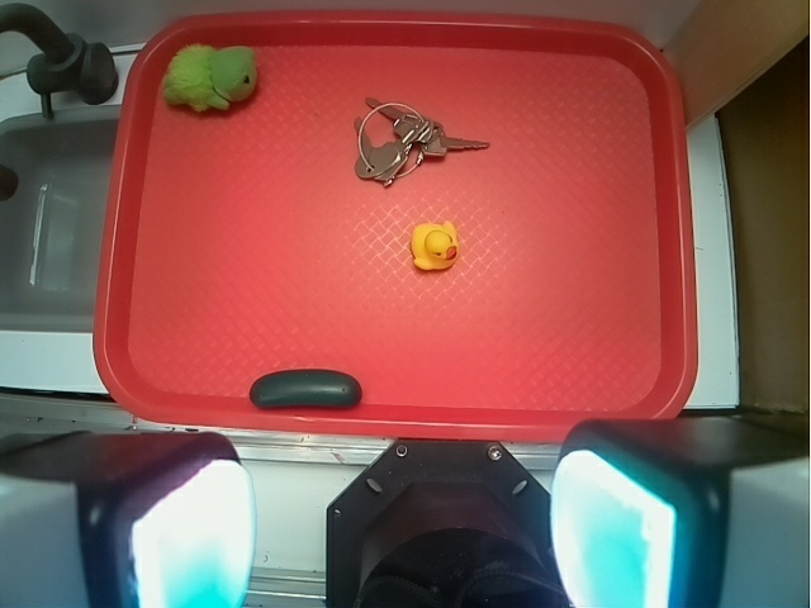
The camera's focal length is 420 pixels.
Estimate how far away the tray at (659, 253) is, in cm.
30.3
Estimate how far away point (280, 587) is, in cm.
28.4
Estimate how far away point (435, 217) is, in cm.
29.9
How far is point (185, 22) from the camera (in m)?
0.31
